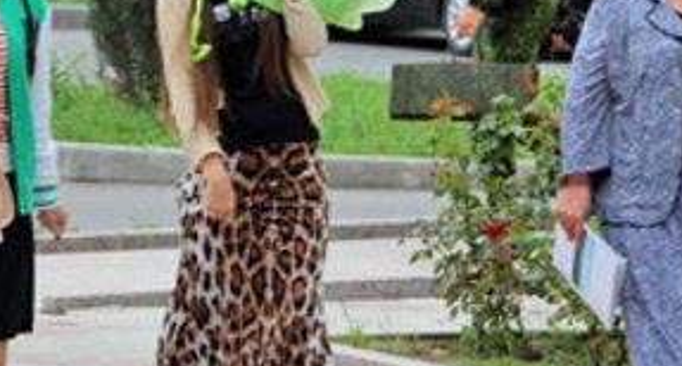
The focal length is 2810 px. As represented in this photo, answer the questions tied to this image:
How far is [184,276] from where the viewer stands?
7.91m

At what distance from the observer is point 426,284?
1176 centimetres

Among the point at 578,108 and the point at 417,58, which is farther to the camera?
the point at 417,58

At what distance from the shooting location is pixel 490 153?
9.78 m

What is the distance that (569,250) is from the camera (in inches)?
311

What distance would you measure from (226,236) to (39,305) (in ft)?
11.6

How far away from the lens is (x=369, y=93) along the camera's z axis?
18894 millimetres

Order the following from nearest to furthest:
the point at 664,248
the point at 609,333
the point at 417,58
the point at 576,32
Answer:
1. the point at 664,248
2. the point at 609,333
3. the point at 576,32
4. the point at 417,58

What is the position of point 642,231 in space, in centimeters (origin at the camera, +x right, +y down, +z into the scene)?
(83, 13, 773)

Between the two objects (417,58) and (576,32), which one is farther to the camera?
(417,58)

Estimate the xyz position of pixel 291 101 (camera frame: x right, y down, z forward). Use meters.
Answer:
(-0.14, -0.23, 7.80)

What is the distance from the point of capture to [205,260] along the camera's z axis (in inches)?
309

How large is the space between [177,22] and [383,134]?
29.0ft

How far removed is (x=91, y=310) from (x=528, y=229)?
2439 millimetres

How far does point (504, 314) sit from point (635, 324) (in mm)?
1931

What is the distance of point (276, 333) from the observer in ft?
25.5

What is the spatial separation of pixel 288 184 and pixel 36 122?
39.3 inches

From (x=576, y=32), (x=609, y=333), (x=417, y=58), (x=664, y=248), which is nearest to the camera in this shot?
(x=664, y=248)

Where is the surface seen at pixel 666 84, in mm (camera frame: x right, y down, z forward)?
(889, -270, 7686)

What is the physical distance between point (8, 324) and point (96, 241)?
5.92 metres

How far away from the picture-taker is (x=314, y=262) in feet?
25.8

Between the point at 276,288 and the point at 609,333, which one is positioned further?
the point at 609,333

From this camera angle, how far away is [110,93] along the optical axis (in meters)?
17.6
